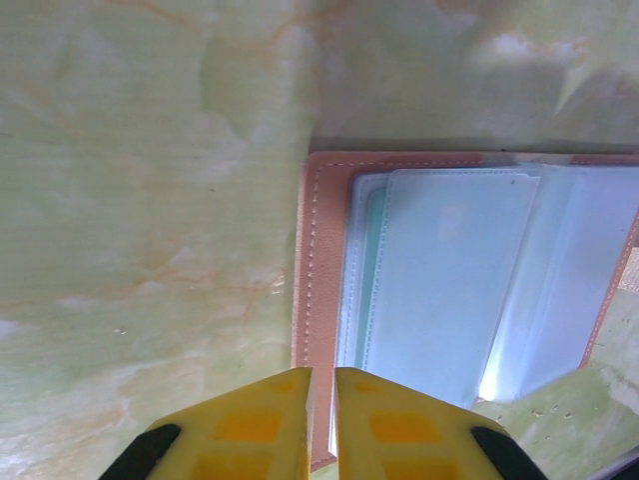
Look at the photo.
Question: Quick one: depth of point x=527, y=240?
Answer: About 13.0 cm.

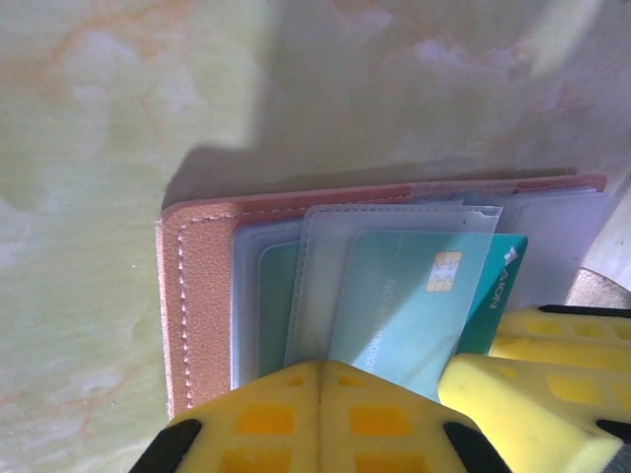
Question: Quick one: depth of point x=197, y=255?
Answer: About 7.0 cm.

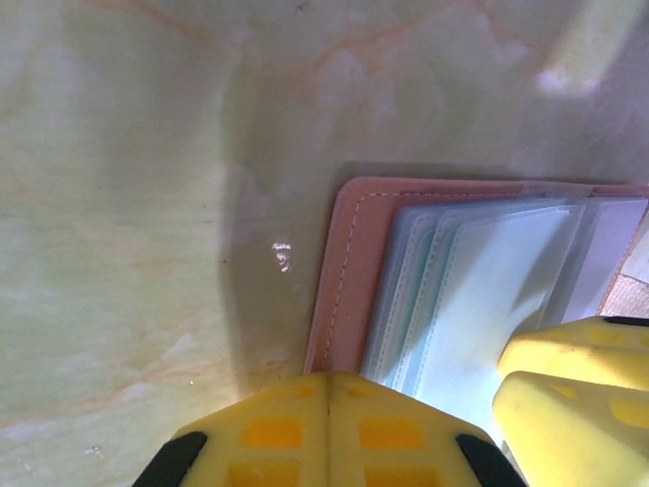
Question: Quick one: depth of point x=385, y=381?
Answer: About 10.1 cm.

